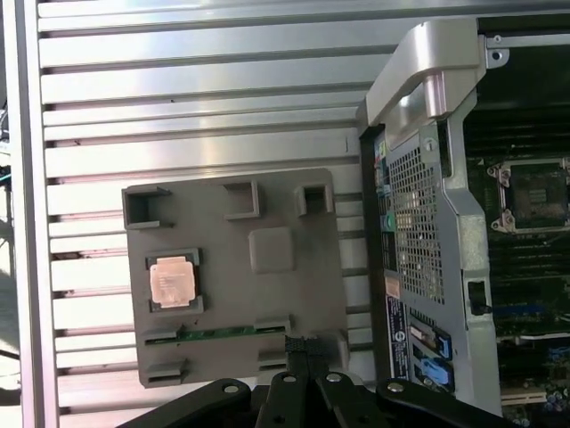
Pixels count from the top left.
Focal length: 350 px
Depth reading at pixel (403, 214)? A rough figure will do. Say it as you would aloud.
twenty-nine centimetres

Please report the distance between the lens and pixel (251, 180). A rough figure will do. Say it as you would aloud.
thirty-three centimetres

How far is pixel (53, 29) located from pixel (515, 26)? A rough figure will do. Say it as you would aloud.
forty-three centimetres

